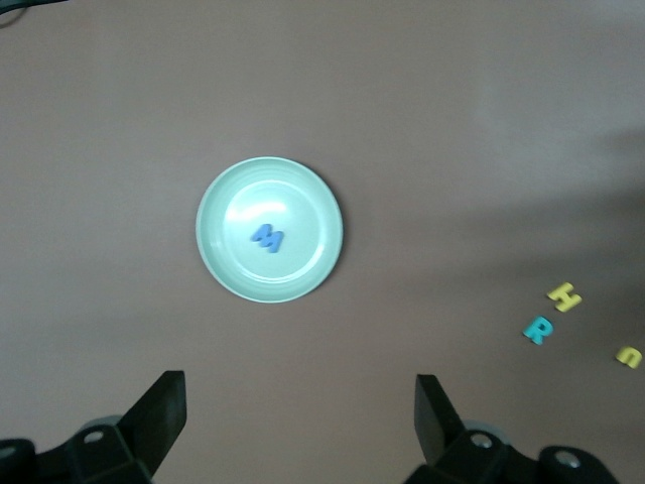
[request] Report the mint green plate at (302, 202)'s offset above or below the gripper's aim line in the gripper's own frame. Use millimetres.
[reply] 90 mm up
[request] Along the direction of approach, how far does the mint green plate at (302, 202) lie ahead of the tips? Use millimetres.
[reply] ~388 mm
